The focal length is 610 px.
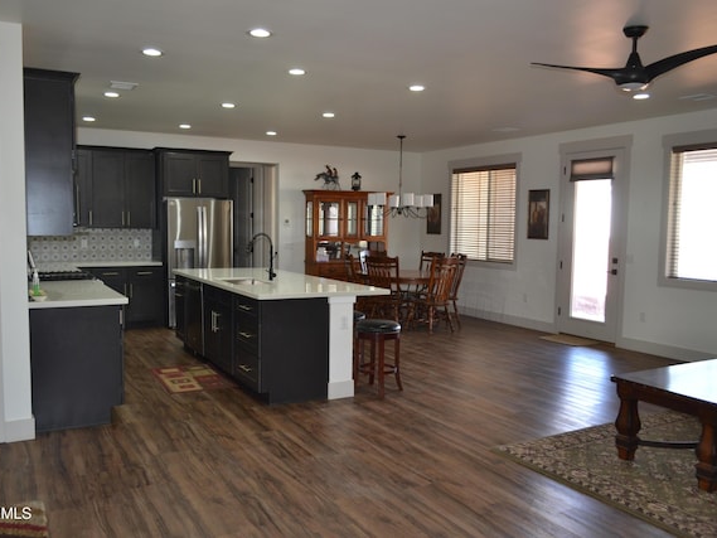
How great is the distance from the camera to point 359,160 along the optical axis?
10003mm

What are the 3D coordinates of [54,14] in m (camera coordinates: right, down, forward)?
(-1.80, -1.51, 3.60)

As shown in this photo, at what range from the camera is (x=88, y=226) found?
7.80 m

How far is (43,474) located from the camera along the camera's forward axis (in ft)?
11.0

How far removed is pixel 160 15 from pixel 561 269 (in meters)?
6.09

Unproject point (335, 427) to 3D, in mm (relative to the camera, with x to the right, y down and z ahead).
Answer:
(-158, 1103, 4255)

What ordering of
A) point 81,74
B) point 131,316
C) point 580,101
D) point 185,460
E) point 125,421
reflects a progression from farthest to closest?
point 131,316
point 580,101
point 81,74
point 125,421
point 185,460

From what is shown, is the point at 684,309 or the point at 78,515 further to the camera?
the point at 684,309

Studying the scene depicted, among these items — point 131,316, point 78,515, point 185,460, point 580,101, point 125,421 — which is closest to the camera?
point 78,515

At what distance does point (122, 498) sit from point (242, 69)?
3.28 metres

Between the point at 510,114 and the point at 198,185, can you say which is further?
the point at 198,185

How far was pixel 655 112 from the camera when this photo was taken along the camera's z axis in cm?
658

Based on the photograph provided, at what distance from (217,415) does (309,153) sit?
5.84m

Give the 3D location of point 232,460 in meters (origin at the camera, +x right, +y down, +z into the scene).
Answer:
(-0.75, 1.14, 3.64)

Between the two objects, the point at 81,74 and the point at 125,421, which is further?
the point at 81,74

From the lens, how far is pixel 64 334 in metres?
4.09

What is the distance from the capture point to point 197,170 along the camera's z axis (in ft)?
26.8

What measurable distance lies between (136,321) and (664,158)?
260 inches

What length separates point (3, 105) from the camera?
3.69m

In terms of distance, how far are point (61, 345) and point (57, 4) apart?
2.14 metres

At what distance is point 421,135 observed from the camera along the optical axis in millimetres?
8421

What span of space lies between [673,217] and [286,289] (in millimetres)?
4466

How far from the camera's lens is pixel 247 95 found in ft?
19.1
